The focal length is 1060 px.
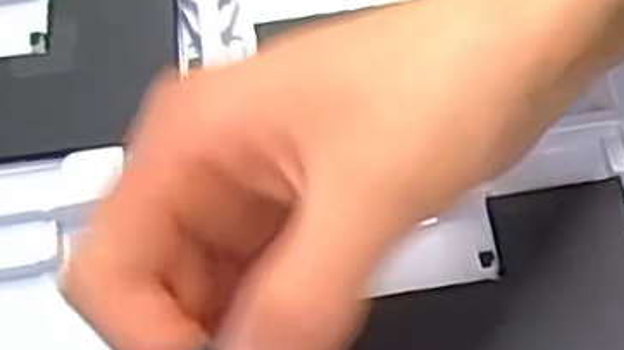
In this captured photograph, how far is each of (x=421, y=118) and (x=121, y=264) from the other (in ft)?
0.228

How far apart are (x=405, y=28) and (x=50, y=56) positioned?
0.544 ft

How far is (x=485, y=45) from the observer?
229 mm

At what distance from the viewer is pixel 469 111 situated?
0.725 feet

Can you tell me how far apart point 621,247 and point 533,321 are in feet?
0.119

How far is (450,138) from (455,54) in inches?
0.83

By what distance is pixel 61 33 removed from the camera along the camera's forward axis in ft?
1.202

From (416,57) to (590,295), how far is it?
0.120m

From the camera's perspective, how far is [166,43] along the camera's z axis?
1.180 feet

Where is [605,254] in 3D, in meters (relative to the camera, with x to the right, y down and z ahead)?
(0.089, 0.024, 0.315)

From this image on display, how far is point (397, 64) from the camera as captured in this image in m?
0.228

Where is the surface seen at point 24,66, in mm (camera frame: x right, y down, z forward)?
(-95, -36, 361)

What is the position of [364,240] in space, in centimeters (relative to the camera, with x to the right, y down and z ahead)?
(1.1, 1.3, 21.3)

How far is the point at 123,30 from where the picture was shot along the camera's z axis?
0.365 meters

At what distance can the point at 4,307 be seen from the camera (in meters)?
0.330

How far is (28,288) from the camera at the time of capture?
33.1 cm

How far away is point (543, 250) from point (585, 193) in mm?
22

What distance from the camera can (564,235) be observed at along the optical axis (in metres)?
0.318
